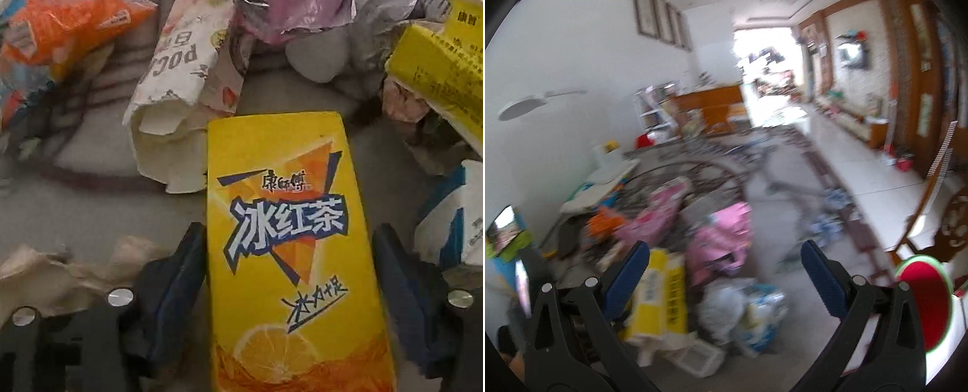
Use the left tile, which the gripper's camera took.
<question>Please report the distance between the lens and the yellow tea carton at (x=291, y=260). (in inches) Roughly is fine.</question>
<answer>~4 in</answer>
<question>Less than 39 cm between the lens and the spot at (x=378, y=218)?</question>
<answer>yes</answer>
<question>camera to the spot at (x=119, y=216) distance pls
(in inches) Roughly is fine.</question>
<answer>~7 in</answer>
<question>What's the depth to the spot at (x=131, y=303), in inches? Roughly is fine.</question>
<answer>~3 in</answer>
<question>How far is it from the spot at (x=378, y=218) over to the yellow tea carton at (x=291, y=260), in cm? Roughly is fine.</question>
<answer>~7 cm</answer>
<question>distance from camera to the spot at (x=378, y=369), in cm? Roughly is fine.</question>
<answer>~9 cm</answer>
